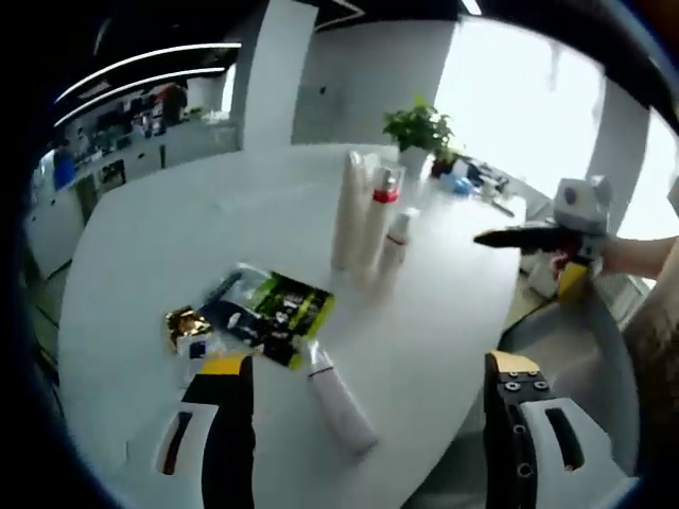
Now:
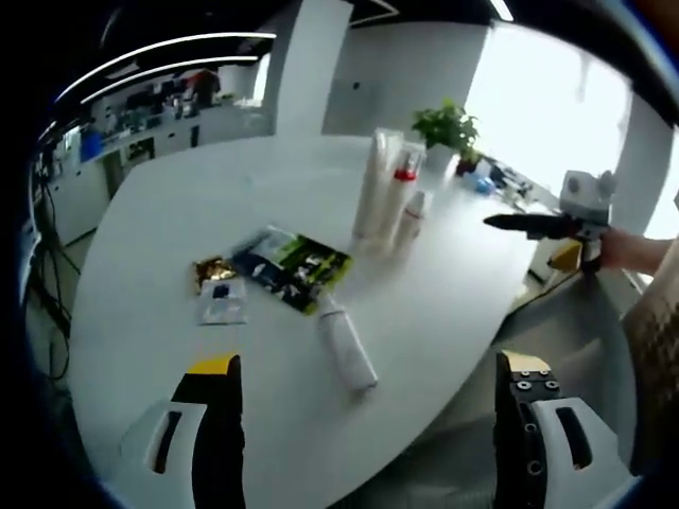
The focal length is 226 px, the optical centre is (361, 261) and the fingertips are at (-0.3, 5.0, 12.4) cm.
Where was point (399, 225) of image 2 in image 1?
[382, 252]
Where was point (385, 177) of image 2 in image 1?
[363, 200]
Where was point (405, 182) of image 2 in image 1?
[386, 204]
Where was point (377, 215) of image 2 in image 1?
[357, 244]
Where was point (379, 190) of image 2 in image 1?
[357, 215]
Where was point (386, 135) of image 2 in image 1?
[361, 152]
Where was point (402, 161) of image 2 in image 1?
[381, 181]
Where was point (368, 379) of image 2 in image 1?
[368, 439]
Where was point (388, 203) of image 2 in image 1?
[368, 228]
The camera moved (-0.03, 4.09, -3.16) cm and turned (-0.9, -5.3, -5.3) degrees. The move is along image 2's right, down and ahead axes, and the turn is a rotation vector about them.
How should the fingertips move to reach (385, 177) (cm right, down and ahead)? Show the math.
Same point in image 1: (363, 200)
Lens distortion: too large to triangulate
Estimated depth ≈ 27.8 cm
Right of the camera ≈ 3.2 cm
Down from the camera ≈ -10.9 cm
From the fingertips = (right, down, depth) - fingertips = (3.2, -10.9, 27.8) - (-0.3, 5.0, 12.4) = (3.5, -15.9, 15.4) cm
Is that point where the fingertips would close? no
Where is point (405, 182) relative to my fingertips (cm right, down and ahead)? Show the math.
Same point in image 1: (386, 204)
Lens distortion: too large to triangulate
Estimated depth ≈ 30.5 cm
Right of the camera ≈ 6.4 cm
Down from the camera ≈ -11.2 cm
From the fingertips = (right, down, depth) - fingertips = (6.4, -11.2, 30.5) - (-0.3, 5.0, 12.4) = (6.7, -16.2, 18.1) cm
Is that point where the fingertips would close? no
